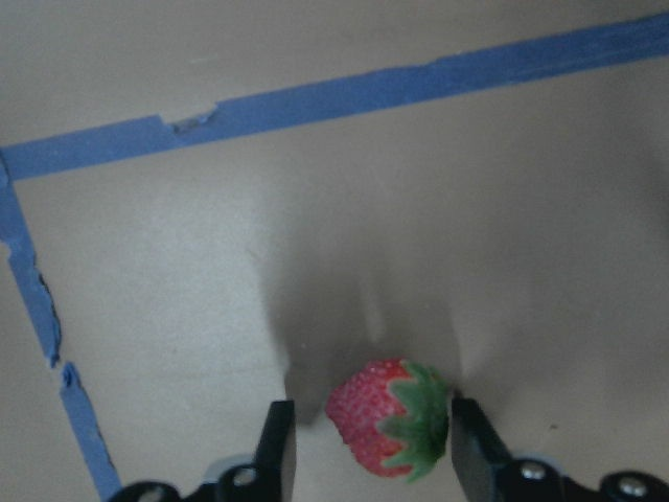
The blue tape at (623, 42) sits 132 mm from the gripper's fingertips.
